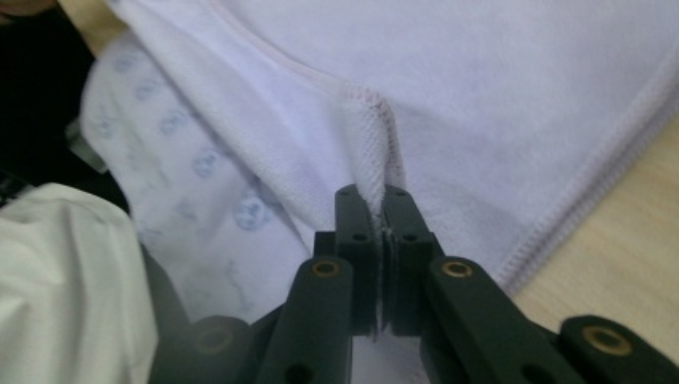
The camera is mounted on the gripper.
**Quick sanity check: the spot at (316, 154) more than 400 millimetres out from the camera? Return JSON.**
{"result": false}

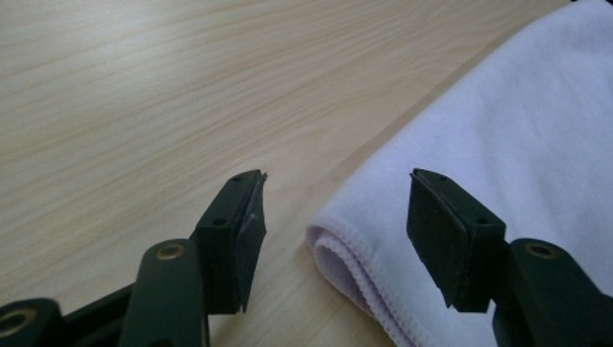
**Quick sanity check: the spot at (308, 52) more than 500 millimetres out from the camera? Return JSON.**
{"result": false}

